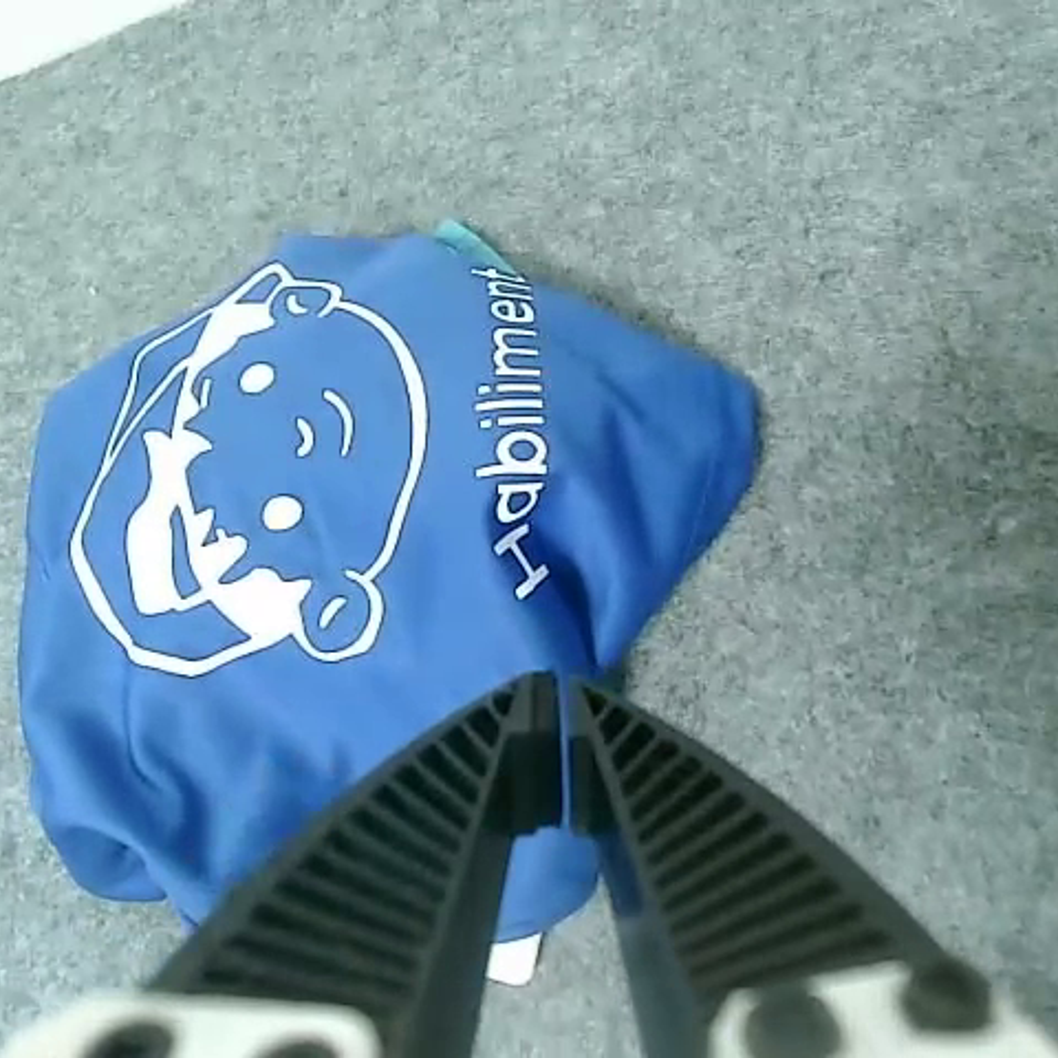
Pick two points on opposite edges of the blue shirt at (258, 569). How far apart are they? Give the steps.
Real span ~ 22.4 cm
Edge pixels: (22, 715), (644, 333)
Span in the image = sqrt((644 - 22)**2 + (715 - 333)**2) = 730 px
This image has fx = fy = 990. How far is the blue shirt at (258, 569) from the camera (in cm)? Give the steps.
Distance = focal length * real span / span in the image = 990 * 22.4 / 730 = 30.4 cm
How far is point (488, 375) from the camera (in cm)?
28.5
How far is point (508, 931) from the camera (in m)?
0.29
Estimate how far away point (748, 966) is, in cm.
8.3
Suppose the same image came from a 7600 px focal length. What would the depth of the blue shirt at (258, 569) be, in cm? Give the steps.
Distance = focal length * real span / span in the image = 7600 * 22.4 / 730 = 233.2 cm
